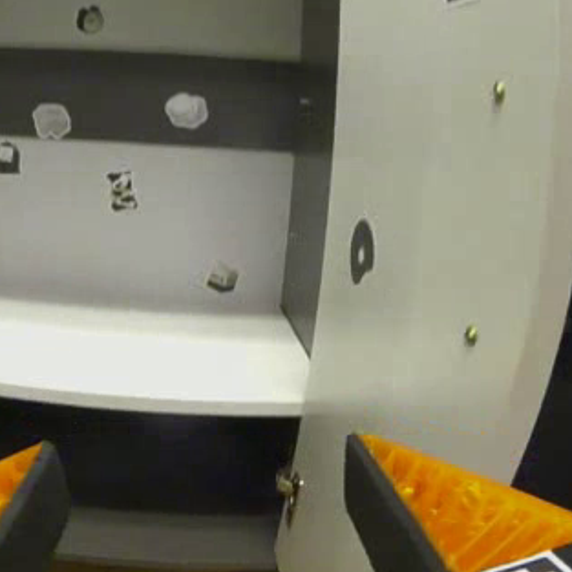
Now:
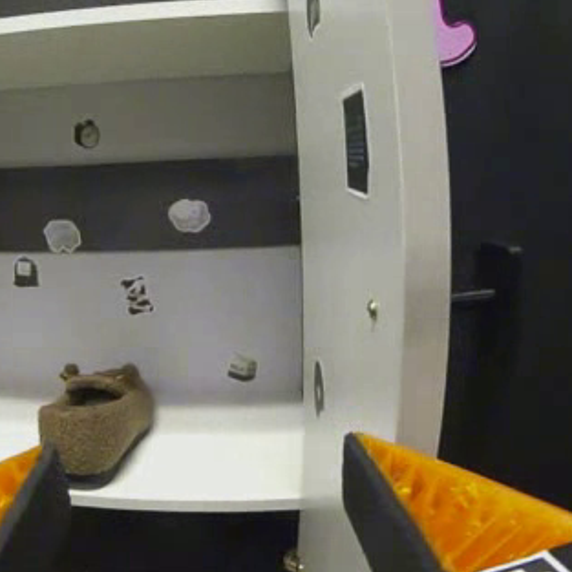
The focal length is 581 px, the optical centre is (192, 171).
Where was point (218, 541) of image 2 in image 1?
[191, 462]
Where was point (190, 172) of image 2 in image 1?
[193, 68]
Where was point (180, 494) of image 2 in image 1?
[159, 393]
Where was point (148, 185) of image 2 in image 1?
[148, 76]
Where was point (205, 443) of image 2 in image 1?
[186, 346]
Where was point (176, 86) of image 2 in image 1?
out of view
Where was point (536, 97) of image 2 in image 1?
hidden
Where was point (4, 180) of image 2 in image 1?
out of view
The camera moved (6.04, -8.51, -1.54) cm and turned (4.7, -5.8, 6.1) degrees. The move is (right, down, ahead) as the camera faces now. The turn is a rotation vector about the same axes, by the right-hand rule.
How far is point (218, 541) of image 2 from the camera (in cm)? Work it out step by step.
Match in image 1: (191, 462)
Lens distortion: too large to triangulate
Estimated depth ≈ 57.2 cm
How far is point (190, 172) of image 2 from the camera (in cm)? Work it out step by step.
Match in image 1: (193, 68)
Lens distortion: too large to triangulate
Estimated depth ≈ 72.3 cm
